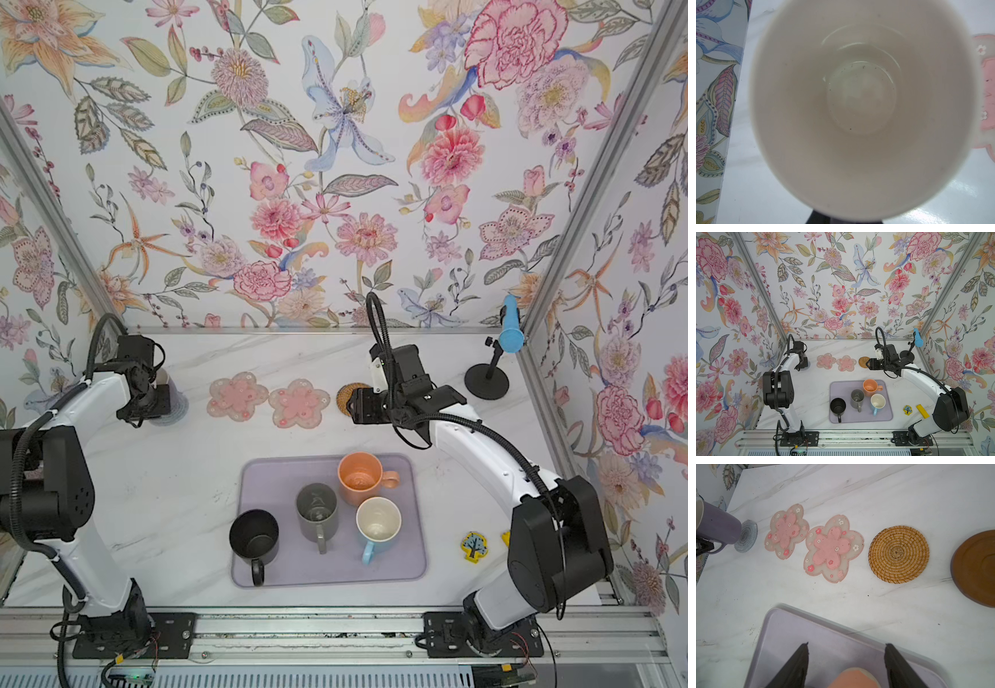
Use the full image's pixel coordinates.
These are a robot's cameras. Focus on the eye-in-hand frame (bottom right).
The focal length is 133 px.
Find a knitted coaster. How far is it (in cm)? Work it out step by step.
Position in the image: (747, 536)
Opposite edges: (740, 552), (752, 520)
Span in pixels = √((752 - 740)² + (552 - 520)²) = 34 px
Actual span ≈ 10.6 cm
Distance from the camera = focal length × actual span / span in pixels = 133 × 10.6 / 34 = 41.5 cm
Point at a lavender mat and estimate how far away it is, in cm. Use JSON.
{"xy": [824, 634], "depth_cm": 27.4}
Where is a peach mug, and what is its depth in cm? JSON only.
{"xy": [853, 684], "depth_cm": 17.7}
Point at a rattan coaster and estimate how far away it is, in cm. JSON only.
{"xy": [899, 554], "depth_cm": 25.1}
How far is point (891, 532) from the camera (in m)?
0.264
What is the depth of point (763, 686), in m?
0.303
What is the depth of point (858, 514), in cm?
30.5
